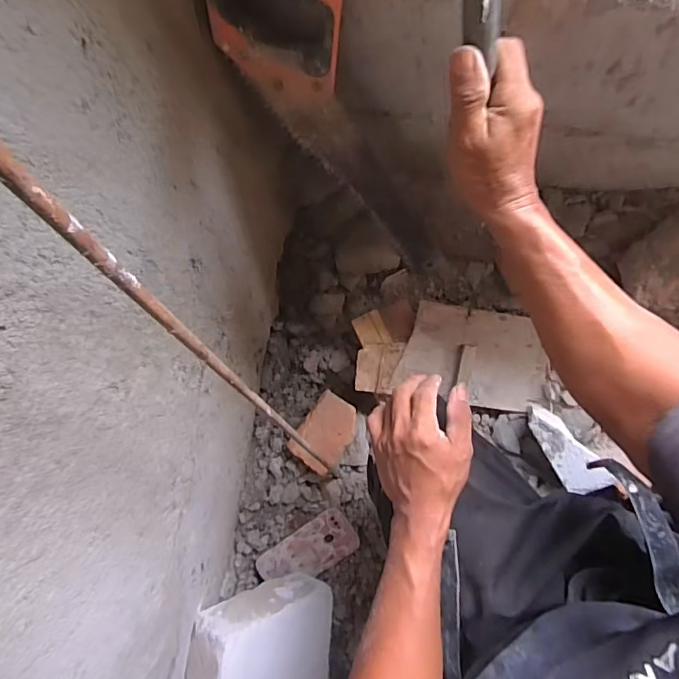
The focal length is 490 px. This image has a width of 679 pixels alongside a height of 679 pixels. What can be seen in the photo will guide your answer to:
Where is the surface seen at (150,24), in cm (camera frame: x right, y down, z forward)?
(-13.3, -22.1, 34.3)

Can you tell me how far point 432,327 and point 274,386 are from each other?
268 millimetres

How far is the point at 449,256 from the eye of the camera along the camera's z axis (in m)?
0.794

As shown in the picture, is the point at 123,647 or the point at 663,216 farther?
the point at 663,216

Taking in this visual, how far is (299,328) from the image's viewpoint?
783 millimetres

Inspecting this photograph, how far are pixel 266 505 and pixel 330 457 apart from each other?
0.467 ft

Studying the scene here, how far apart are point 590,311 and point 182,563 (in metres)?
0.505

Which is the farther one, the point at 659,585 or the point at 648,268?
the point at 648,268

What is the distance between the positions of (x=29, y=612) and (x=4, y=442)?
128 mm

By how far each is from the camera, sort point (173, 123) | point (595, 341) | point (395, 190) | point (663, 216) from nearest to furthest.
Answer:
point (595, 341)
point (173, 123)
point (395, 190)
point (663, 216)

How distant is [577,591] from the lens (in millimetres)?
475

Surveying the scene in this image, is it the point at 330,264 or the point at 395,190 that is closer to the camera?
the point at 395,190

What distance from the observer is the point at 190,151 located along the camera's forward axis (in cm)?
43.2

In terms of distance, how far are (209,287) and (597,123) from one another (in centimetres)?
48.1

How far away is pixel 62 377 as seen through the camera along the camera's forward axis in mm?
309

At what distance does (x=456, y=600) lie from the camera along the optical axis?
440 mm

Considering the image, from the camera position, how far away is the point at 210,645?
1.948 feet

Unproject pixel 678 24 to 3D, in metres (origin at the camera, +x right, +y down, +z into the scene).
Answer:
(0.283, -0.262, 0.407)

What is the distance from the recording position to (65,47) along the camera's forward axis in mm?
270

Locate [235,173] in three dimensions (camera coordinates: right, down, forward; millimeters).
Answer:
(-114, -182, 533)

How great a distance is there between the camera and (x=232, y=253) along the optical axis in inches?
22.17

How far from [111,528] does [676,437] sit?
1.384 ft

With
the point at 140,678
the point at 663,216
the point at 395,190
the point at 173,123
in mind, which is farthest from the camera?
the point at 663,216
